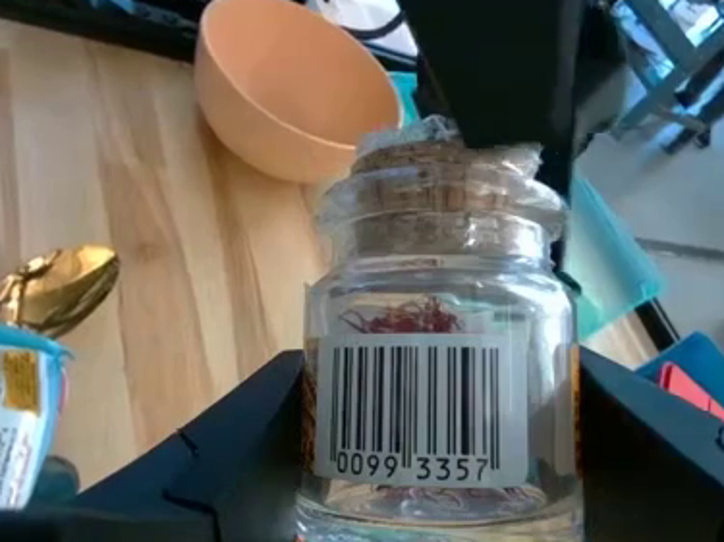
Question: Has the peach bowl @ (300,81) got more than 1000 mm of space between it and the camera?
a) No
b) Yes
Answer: a)

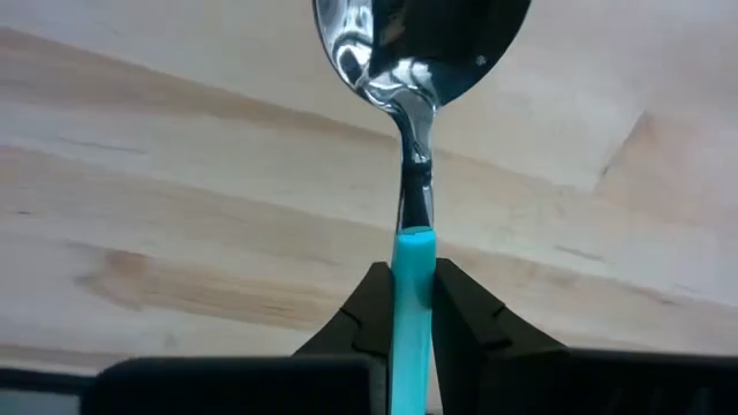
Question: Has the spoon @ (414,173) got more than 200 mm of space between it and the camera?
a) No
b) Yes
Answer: a)

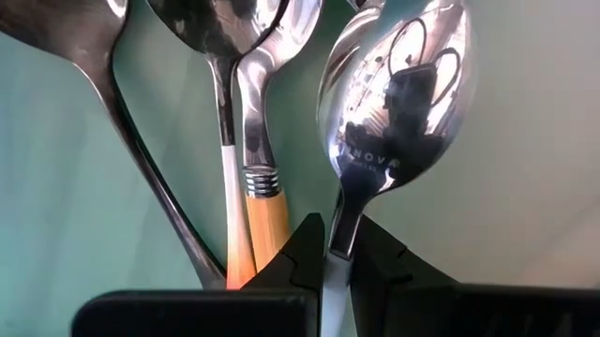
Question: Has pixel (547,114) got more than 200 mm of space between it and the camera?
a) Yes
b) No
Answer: b)

